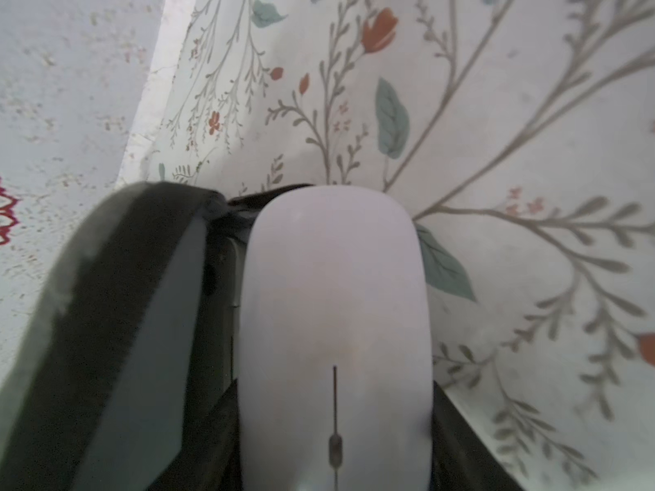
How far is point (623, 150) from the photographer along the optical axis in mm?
70

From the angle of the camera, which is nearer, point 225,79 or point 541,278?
point 541,278

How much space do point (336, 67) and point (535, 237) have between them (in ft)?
0.345

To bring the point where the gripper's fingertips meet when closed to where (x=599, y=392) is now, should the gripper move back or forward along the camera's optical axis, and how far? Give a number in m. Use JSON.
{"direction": "back", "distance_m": 0.021}

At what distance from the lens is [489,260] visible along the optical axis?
90 mm

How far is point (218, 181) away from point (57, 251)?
0.941ft

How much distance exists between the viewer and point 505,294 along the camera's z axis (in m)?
0.088

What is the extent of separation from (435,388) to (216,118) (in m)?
0.197

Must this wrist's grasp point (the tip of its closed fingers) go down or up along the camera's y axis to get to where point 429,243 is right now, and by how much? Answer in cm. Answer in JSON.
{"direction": "up", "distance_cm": 5.0}

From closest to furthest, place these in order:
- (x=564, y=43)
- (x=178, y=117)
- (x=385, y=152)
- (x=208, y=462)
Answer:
1. (x=208, y=462)
2. (x=564, y=43)
3. (x=385, y=152)
4. (x=178, y=117)

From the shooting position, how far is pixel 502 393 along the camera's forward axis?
89mm

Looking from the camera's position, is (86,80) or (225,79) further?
(86,80)

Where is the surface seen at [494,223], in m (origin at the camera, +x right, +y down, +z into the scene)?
(0.055, -0.007, 0.089)

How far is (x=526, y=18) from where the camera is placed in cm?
8.1

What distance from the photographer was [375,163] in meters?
0.115

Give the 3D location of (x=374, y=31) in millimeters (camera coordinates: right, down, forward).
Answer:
(20, -84, 114)

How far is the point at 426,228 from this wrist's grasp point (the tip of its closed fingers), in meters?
0.066

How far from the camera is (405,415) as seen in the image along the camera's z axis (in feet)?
0.215

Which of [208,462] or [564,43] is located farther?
[564,43]

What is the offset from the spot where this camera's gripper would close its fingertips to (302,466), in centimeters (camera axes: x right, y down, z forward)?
(-0.9, -0.2, -3.2)

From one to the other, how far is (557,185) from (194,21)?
253 millimetres

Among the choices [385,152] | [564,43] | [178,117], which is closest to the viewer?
[564,43]

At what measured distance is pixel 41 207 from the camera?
0.969 feet

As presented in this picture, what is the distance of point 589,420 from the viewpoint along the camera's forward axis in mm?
76

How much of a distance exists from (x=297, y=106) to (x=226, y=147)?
6.7cm

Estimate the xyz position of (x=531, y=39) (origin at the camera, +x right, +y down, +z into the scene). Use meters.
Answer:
(0.062, -0.059, 0.081)

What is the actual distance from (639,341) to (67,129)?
1.297 feet
